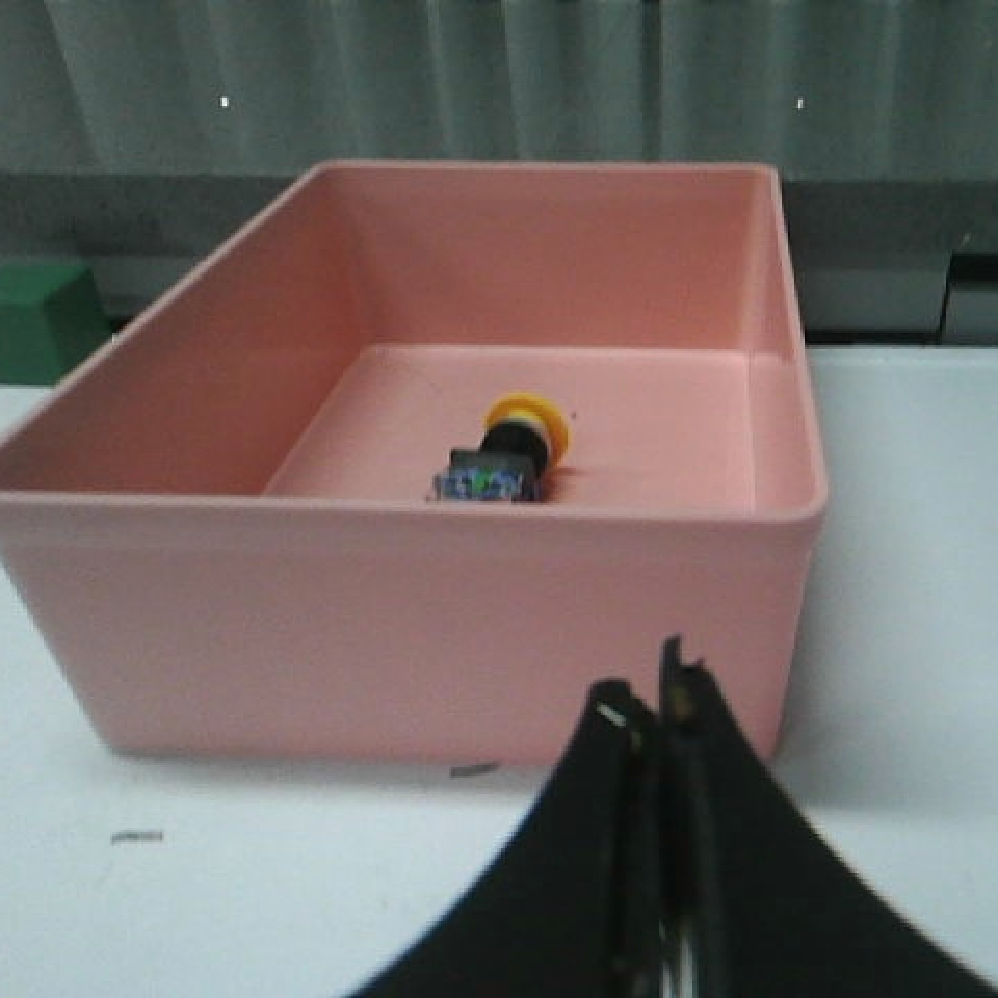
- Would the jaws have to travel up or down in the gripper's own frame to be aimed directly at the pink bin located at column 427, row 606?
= down
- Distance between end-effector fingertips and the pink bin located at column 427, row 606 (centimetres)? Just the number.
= 18
